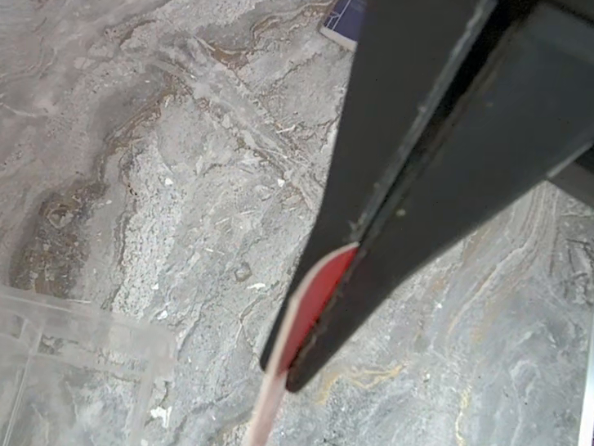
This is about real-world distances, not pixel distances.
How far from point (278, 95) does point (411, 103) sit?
0.361 meters

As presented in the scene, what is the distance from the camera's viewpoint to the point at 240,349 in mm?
368

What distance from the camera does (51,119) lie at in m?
0.395

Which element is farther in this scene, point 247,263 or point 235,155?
point 235,155

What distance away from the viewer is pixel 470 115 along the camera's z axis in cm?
9.1

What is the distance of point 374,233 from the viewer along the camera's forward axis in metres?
0.099

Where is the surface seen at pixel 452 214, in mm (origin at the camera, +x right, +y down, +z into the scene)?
(25, -1, 95)

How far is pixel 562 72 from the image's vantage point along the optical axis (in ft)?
0.284

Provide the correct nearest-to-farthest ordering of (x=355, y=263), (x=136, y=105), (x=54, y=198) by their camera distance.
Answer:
(x=355, y=263) < (x=54, y=198) < (x=136, y=105)

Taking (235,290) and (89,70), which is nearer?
(235,290)

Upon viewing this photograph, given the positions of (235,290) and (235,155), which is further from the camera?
(235,155)

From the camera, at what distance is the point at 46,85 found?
40.4cm

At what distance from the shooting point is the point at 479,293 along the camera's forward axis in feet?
1.377

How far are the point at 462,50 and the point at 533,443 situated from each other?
361mm

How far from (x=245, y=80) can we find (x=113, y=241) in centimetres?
16.4

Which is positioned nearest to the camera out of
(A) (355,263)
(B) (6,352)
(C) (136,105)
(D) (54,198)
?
(A) (355,263)

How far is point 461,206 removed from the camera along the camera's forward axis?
94mm

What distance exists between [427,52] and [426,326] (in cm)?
33.0

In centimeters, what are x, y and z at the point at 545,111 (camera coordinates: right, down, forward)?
(3.7, -1.6, 8.8)

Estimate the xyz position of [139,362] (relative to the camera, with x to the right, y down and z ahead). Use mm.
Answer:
(-104, 85, 351)

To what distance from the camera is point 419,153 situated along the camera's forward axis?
0.097 meters

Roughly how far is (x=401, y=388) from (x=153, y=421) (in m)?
0.165
